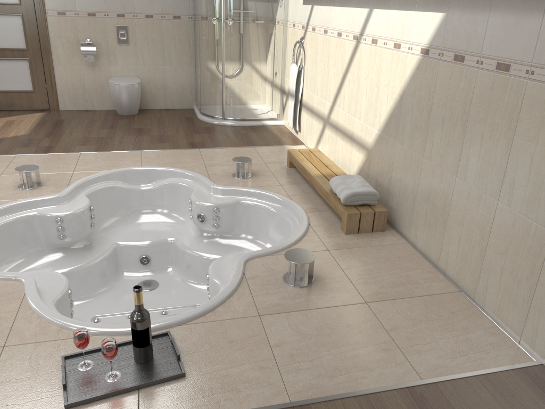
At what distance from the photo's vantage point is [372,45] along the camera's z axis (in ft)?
9.96

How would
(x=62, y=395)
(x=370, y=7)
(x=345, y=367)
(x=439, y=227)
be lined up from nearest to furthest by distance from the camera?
(x=62, y=395) → (x=345, y=367) → (x=439, y=227) → (x=370, y=7)

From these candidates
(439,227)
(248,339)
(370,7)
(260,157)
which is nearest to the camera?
(248,339)

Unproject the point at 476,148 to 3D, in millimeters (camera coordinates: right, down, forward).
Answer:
(917, -252, 2120)

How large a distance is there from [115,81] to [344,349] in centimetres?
423

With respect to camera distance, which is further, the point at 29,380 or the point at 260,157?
the point at 260,157

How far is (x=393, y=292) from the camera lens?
7.35 feet

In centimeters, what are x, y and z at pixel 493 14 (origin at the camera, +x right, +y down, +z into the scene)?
(92, -79, 197)

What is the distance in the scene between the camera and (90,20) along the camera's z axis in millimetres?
5144

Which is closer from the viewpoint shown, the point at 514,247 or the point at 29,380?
the point at 29,380

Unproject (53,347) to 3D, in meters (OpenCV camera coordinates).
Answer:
(-0.84, 0.55, 1.81)

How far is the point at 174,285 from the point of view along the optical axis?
336 cm

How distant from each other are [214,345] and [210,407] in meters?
0.31

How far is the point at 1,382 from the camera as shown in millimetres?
1634

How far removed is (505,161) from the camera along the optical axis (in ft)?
6.40

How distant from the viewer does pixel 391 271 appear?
2.42 m

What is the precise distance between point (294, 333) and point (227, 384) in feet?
1.24

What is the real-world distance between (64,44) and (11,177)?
2.37 metres

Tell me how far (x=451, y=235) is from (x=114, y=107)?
14.5 ft

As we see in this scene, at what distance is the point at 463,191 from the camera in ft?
7.31

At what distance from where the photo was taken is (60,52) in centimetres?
520

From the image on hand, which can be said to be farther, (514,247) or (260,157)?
(260,157)

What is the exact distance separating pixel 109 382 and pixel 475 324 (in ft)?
4.92
